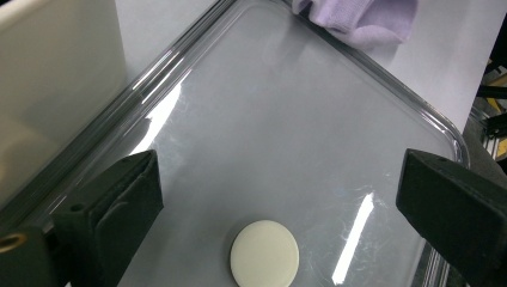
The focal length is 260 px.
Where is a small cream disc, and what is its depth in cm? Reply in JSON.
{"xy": [264, 251], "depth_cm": 12.7}
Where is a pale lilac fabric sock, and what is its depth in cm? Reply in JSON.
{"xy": [354, 17], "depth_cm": 17.1}
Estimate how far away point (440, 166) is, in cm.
7.3
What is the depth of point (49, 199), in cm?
11.0
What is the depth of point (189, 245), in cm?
12.1
